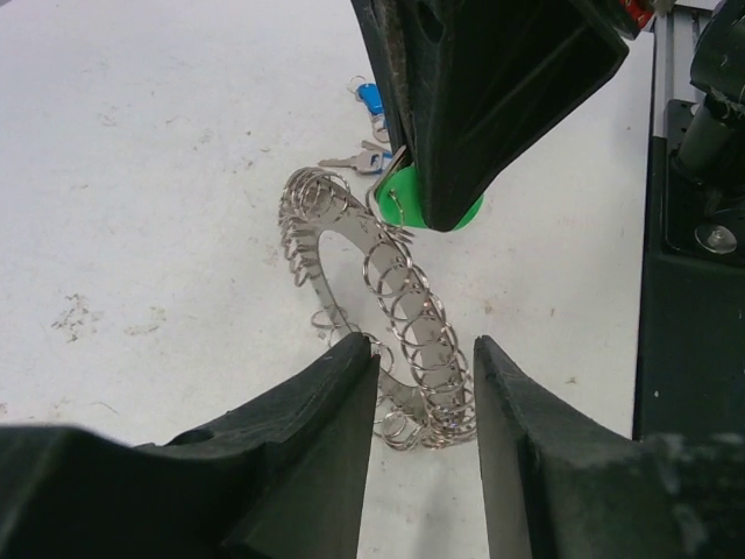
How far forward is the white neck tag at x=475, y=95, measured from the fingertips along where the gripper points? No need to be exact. I can't tell, because I don't see any white neck tag.
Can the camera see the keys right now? Yes.
